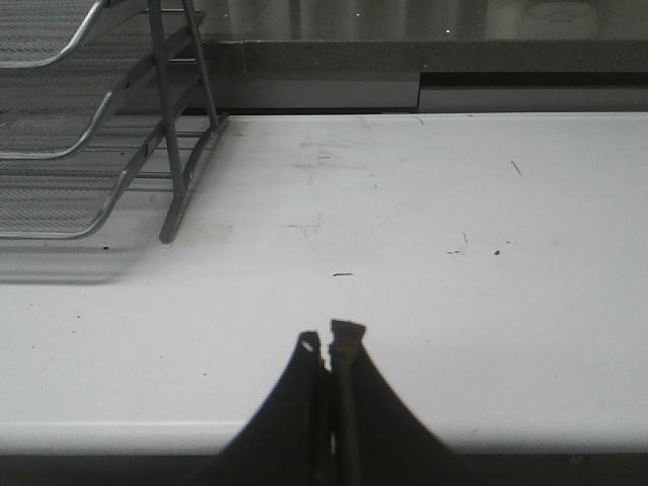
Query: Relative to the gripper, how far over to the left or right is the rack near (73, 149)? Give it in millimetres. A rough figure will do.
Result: left by 170 millimetres
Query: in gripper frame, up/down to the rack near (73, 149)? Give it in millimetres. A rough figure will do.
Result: up by 5 millimetres
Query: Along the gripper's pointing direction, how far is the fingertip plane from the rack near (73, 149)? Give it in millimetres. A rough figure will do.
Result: approx. 234 millimetres
